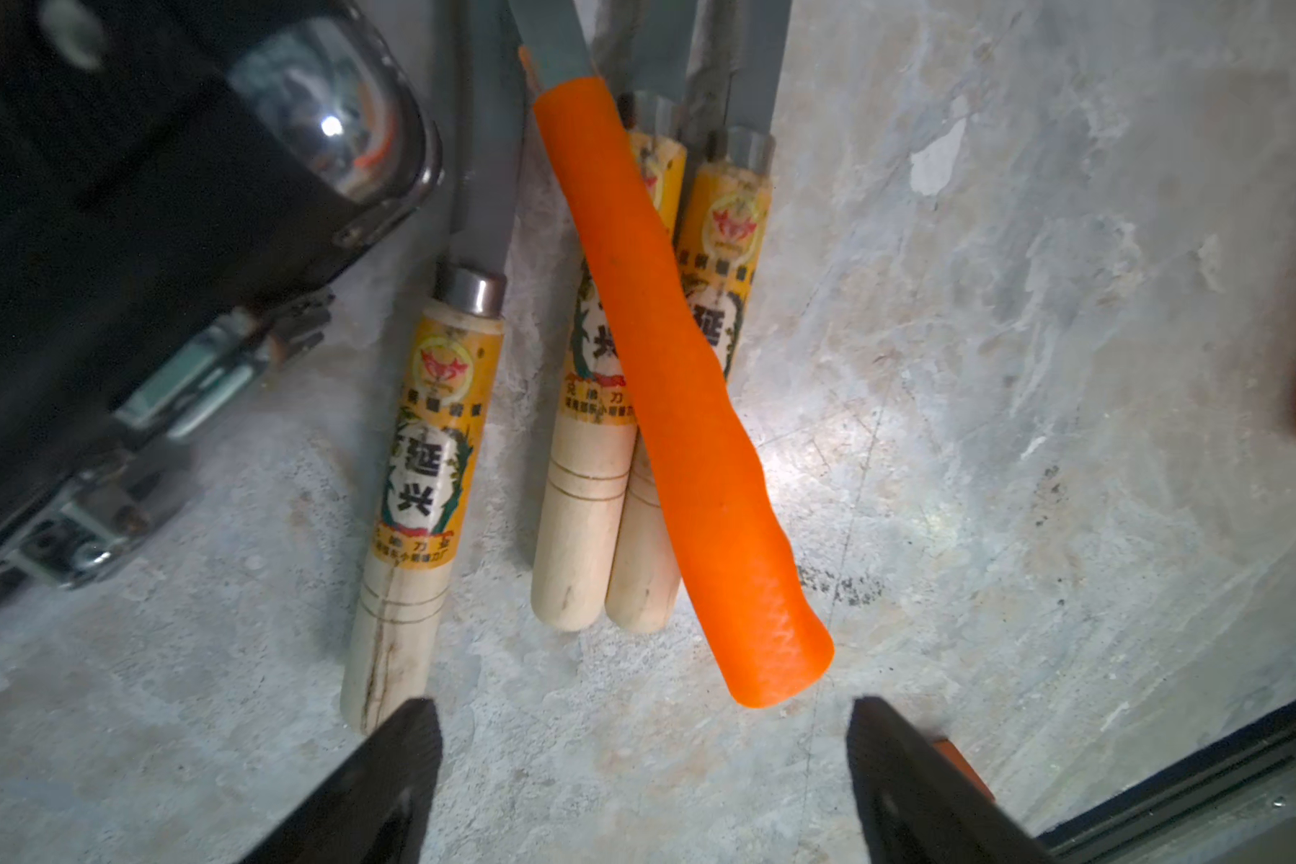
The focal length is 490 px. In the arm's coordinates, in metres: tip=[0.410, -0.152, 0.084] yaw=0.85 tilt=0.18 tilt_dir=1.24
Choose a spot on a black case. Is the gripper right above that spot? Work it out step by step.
Black case: pixel (109, 224)
Where the gripper would land: (611, 548)
Offset right in the image ~ -0.067 m
Offset up in the image ~ 0.084 m
Image right, in the arm's axes = (cos(yaw), sin(yaw)) = (cos(0.85), sin(0.85)) = (0.660, 0.751)
Image up, in the arm's axes = (-sin(yaw), cos(yaw)) = (-0.751, 0.660)
Move = offset right * image right + offset up * image up = -0.067 * (0.660, 0.751) + 0.084 * (-0.751, 0.660) = (-0.107, 0.005) m
Goal = tip + move = (0.410, -0.152) + (-0.107, 0.005) = (0.303, -0.147) m
Length of the move = sqrt((-0.107)**2 + 0.005**2) = 0.107 m
Lined up (within 0.02 m)? 0.107 >= 0.02, so no
